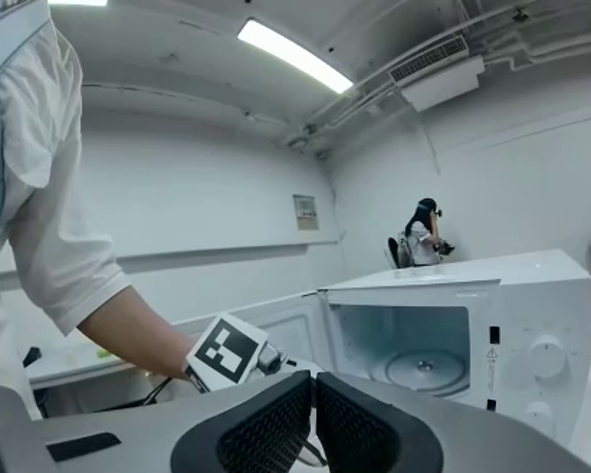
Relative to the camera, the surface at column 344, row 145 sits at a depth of 3.4 metres.
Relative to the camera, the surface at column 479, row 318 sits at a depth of 0.2 metres.
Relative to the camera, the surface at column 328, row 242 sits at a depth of 3.4 metres.
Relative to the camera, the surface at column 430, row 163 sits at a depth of 2.4 metres.
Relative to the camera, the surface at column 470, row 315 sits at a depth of 0.2 metres.
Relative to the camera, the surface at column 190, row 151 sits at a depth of 2.3 metres.
